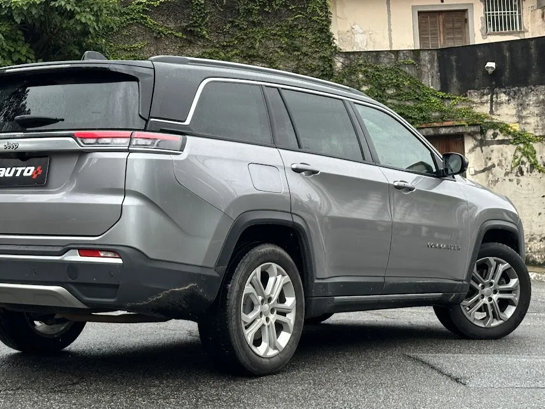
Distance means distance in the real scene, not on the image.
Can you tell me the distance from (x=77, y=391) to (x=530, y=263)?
1318 cm

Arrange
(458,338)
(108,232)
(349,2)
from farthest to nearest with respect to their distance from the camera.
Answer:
(349,2) > (458,338) > (108,232)

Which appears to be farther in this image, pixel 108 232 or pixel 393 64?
pixel 393 64

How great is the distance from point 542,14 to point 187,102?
20.4m

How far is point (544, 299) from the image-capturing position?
34.5 ft

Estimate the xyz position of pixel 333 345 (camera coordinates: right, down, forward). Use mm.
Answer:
(455, 1049, 5894)

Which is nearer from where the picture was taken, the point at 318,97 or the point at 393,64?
the point at 318,97

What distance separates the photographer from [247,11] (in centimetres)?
1693

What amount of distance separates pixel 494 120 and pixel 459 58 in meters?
1.47

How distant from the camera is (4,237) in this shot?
4.02 metres

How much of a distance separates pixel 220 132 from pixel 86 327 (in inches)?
125

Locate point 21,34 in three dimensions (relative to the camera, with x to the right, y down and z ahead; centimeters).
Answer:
(-430, -292, 1332)

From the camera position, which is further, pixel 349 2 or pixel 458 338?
pixel 349 2

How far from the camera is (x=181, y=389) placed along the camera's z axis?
13.6 ft

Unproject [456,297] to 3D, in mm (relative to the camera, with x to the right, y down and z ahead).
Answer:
(1412, 712, 6088)

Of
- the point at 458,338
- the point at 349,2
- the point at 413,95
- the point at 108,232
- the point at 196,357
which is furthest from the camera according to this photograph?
the point at 349,2

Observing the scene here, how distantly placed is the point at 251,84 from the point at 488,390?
222 cm

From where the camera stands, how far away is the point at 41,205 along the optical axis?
3930 mm

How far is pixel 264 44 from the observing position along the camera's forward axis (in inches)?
667

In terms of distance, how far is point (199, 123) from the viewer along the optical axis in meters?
4.26

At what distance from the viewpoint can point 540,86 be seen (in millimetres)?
15635

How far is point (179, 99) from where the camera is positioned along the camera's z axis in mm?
4191

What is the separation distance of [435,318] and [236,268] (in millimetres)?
4159
